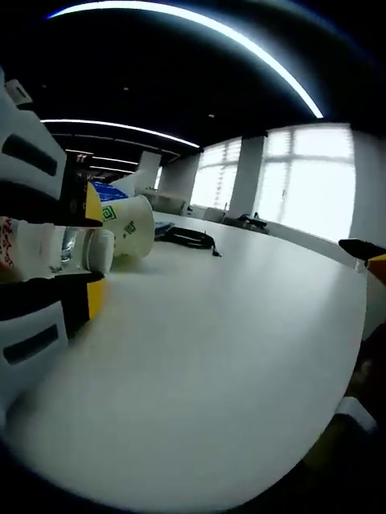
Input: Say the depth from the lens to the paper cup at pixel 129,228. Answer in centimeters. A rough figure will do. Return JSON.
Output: {"result_cm": 17}
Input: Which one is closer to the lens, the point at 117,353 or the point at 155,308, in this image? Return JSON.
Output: {"result": "point at 117,353"}
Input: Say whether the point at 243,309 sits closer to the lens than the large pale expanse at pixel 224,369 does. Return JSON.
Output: {"result": false}
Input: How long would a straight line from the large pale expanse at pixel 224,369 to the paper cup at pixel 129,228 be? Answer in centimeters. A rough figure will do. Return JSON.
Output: {"result_cm": 15}
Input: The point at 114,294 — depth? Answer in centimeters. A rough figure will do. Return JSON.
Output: {"result_cm": 13}
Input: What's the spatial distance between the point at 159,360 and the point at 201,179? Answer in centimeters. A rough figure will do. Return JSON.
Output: {"result_cm": 506}
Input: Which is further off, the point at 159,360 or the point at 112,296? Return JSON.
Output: {"result": "point at 112,296"}
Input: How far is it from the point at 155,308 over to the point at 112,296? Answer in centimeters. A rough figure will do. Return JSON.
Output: {"result_cm": 4}
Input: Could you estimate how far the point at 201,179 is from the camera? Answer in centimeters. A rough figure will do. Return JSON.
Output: {"result_cm": 457}
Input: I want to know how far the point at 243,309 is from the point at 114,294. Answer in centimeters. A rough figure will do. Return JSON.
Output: {"result_cm": 12}
